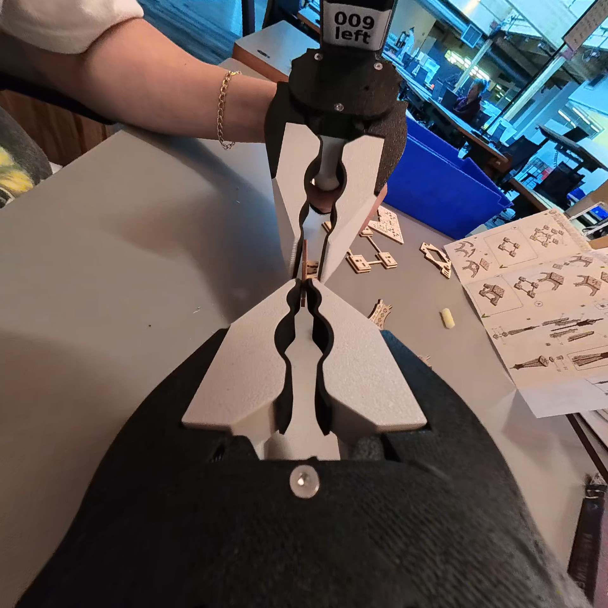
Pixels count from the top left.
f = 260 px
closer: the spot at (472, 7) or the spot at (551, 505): spot at (551, 505)
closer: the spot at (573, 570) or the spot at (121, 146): spot at (573, 570)
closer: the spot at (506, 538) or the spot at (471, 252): spot at (506, 538)
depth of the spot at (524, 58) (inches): 185.3
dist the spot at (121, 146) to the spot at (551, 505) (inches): 20.2
